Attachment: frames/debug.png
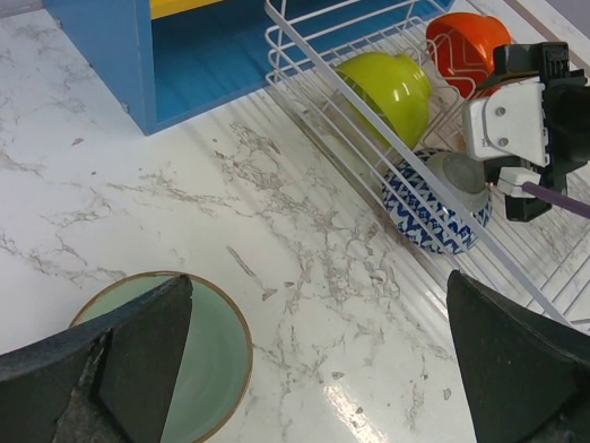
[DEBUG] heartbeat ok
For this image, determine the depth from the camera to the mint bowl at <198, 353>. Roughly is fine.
33 centimeters.
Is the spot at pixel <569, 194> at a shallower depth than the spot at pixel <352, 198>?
No.
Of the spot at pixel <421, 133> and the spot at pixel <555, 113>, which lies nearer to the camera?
The spot at pixel <555, 113>.
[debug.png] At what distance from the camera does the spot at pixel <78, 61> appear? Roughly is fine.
47 centimeters.
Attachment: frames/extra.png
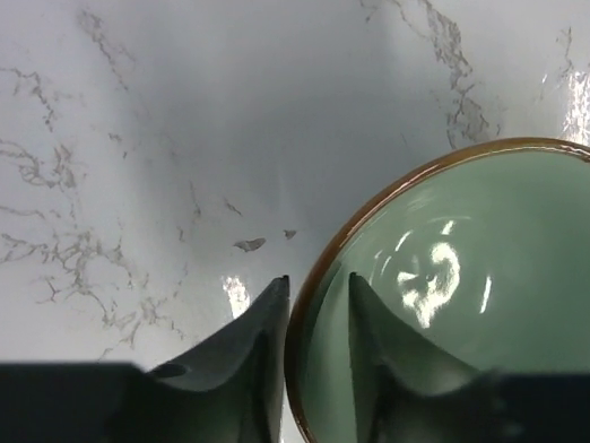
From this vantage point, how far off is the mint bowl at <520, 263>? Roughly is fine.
15 centimeters.
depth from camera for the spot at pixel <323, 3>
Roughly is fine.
15 centimeters.
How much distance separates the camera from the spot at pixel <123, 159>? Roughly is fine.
16 centimeters.
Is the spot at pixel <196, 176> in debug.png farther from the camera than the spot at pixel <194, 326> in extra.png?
Yes.
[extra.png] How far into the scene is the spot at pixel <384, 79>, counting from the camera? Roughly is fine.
16 centimeters.
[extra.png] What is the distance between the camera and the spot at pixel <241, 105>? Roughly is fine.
15 centimeters.
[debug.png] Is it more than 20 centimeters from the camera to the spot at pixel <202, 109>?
Yes.
